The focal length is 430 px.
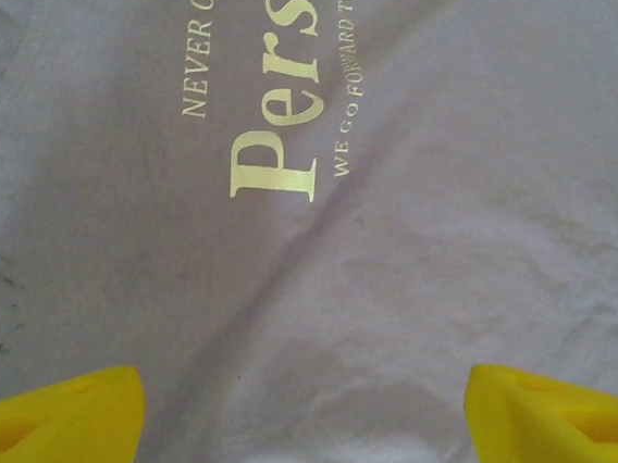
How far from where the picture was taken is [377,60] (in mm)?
251

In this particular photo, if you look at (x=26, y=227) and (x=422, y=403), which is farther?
(x=422, y=403)

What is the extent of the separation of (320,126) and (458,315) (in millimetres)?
132

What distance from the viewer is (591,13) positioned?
33.4 cm

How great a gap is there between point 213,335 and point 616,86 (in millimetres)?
351

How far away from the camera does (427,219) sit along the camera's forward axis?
9.67 inches

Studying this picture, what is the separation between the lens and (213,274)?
0.199 metres

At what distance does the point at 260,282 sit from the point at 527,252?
175 millimetres

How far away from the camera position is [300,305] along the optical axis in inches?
8.29

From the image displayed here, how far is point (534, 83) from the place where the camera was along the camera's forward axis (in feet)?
0.981

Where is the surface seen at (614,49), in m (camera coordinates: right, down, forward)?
(0.240, -0.143, 0.338)

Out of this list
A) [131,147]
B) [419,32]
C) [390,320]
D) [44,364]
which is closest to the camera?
[44,364]

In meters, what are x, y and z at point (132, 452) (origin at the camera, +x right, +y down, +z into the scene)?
(-0.037, 0.046, 0.088)

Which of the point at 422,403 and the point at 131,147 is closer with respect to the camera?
the point at 131,147

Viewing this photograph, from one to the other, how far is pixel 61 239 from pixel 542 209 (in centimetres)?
27.9

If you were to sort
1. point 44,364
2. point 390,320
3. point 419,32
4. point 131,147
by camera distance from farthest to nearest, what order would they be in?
point 419,32, point 390,320, point 131,147, point 44,364

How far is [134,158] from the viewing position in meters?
0.193

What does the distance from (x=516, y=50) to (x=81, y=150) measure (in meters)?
0.283

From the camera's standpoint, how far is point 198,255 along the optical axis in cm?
19.7

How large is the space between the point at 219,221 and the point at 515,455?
155 mm

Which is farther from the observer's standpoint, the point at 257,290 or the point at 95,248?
the point at 257,290

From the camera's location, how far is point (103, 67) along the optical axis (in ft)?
0.637

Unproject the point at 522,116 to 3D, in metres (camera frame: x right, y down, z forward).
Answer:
(0.144, -0.077, 0.289)
